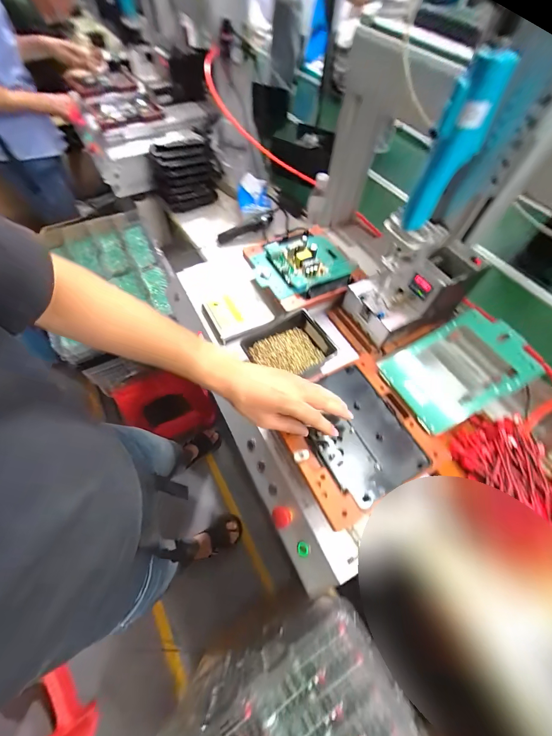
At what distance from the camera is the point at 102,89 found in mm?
1129

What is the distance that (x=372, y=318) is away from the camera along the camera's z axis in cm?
53.0

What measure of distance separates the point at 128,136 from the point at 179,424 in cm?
104.9

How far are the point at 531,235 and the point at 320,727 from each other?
1254 millimetres

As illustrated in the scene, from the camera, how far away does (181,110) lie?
1.062 meters

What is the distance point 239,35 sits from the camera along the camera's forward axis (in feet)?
2.769

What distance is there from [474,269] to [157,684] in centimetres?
143.9

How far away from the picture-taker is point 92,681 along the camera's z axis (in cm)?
97.3

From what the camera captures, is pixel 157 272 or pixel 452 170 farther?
pixel 157 272

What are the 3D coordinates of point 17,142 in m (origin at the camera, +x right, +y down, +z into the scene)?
(-0.923, -0.805, 1.042)

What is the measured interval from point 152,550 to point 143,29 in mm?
1618

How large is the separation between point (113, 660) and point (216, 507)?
554 millimetres

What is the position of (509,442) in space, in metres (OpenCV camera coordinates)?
(0.357, 0.114, 0.447)

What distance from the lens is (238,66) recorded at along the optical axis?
0.843 meters

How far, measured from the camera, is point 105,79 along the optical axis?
111.8cm

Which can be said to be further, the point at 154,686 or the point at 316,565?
the point at 154,686

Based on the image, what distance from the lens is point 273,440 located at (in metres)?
0.474

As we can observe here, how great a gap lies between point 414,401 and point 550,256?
33.20 inches

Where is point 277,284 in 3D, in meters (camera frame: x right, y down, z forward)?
(0.002, -0.163, 0.572)

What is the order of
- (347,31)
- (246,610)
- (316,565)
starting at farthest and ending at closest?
(347,31) → (246,610) → (316,565)

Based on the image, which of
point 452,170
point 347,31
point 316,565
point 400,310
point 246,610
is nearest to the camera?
point 452,170

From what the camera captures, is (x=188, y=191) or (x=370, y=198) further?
(x=370, y=198)

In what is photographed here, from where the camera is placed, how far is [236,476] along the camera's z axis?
136.5 centimetres
